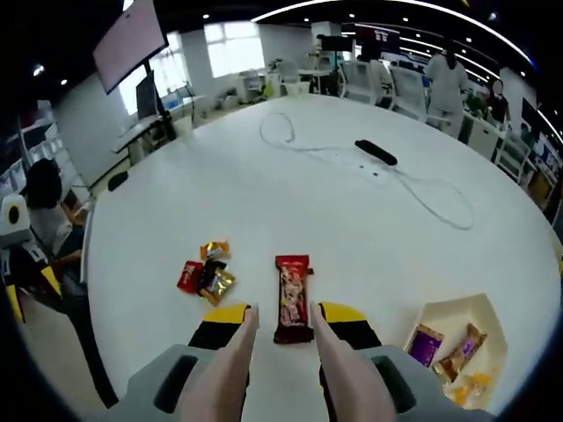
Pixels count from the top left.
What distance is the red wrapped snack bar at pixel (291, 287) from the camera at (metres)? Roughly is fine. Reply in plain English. The red wrapped snack bar at pixel (291, 287) is at a depth of 0.17 m.
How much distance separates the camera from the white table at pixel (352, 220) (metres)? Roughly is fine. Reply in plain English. Looking through the camera, the white table at pixel (352, 220) is about 0.26 m away.
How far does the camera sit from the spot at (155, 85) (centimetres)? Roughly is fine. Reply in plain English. The camera sees the spot at (155, 85) at a depth of 51 cm.
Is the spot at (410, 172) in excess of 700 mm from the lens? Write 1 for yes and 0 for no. 0
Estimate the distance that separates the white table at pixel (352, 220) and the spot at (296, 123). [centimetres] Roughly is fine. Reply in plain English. The estimated distance from the spot at (296, 123) to the white table at pixel (352, 220) is 42 cm.
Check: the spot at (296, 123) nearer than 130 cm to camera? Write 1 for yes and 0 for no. 1
